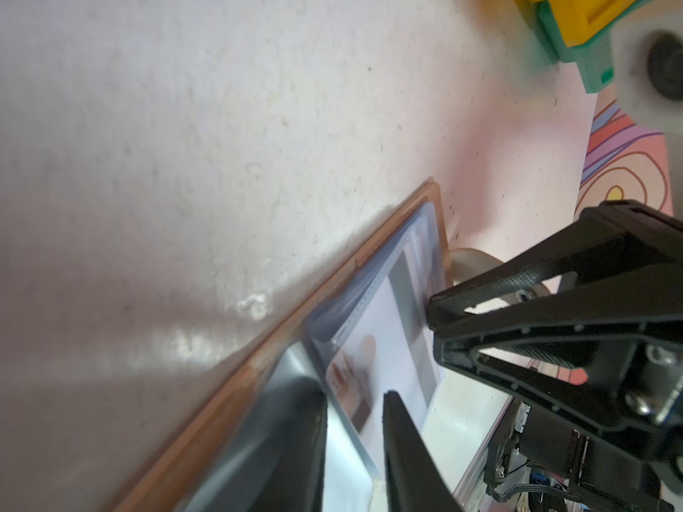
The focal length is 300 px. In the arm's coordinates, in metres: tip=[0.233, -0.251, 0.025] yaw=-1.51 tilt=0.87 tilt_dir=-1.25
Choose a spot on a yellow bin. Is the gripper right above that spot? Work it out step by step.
Yellow bin: pixel (587, 1)
Spot straight below the gripper: (337, 398)
Error right in the picture ~ 0.135 m
Error up in the picture ~ 0.138 m
Picture right, in the arm's axes = (cos(yaw), sin(yaw)) = (cos(-1.51), sin(-1.51)) = (0.061, -0.998)
Picture up, in the arm's axes = (-sin(yaw), cos(yaw)) = (0.998, 0.061)
Move = error right * picture right + error up * picture up = 0.135 * (0.061, -0.998) + 0.138 * (0.998, 0.061) = (0.146, -0.126) m
Goal = tip + move = (0.233, -0.251) + (0.146, -0.126) = (0.379, -0.377) m
Distance to move = sqrt(0.146**2 + (-0.126)**2) = 0.193 m
Lined up (within 0.02 m)? 0.193 >= 0.02, so no
